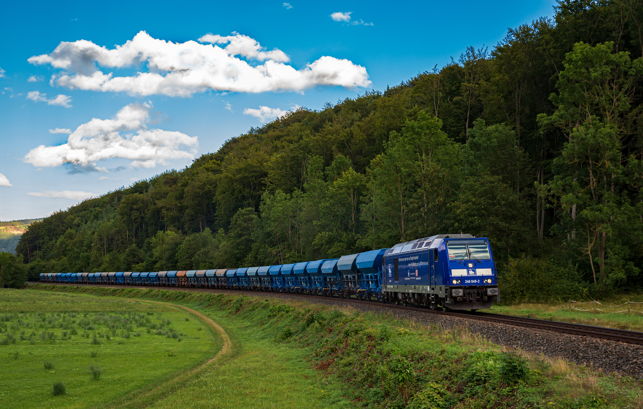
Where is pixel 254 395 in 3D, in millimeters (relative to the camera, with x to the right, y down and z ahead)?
(-2309, 6565, 15765)

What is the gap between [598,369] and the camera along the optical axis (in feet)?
38.0

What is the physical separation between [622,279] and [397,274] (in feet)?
63.9

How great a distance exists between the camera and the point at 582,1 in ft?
163

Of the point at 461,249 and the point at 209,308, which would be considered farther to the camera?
the point at 209,308

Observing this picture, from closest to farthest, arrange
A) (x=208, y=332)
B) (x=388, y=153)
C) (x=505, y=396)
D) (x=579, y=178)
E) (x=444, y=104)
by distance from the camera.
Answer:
(x=505, y=396) → (x=208, y=332) → (x=579, y=178) → (x=388, y=153) → (x=444, y=104)

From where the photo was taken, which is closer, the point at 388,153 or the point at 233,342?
the point at 233,342

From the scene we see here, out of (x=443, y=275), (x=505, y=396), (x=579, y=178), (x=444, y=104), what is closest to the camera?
(x=505, y=396)

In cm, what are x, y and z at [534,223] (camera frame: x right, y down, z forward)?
(2732, 249, 5895)

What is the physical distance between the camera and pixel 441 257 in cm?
2549

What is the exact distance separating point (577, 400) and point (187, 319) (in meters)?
38.5

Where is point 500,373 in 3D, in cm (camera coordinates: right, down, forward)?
(406, 382, 1039)

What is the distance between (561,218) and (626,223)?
6.36 metres

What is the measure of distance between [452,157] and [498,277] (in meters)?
24.4

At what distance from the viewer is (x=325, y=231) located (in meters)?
79.4

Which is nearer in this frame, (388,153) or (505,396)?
(505,396)

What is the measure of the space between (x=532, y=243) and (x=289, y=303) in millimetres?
25300

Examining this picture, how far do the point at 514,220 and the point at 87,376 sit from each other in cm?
3816

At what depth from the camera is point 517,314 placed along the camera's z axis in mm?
25634

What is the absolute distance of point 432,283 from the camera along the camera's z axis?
87.1 ft

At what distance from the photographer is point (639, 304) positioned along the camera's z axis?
1136 inches

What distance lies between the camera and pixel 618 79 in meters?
40.3

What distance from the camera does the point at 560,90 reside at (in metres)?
43.3
